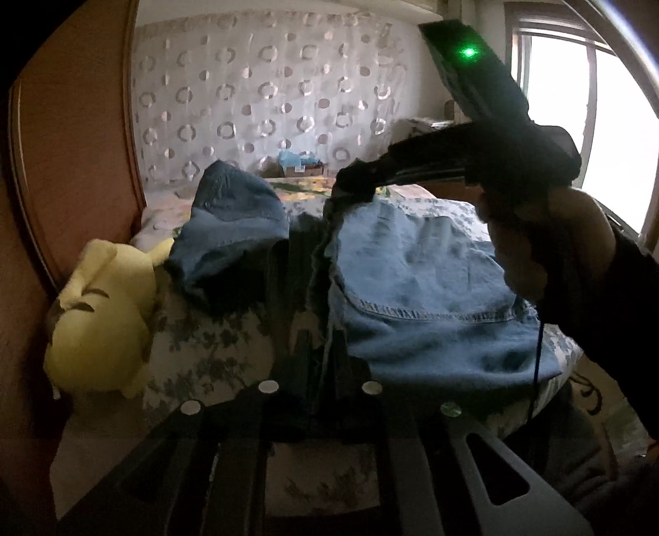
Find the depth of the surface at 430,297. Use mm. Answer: The surface at 430,297 lies at roughly 237 mm from the camera.
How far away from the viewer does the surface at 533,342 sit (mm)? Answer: From the viewpoint of this photo, the surface at 533,342 is 197 mm away.
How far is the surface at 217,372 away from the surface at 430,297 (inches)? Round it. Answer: The actual distance between the surface at 217,372 and the surface at 430,297 is close to 8 in.
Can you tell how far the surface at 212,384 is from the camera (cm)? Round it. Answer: The range from the camera to the surface at 212,384 is 19 cm.
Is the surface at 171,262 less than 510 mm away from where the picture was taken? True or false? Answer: true
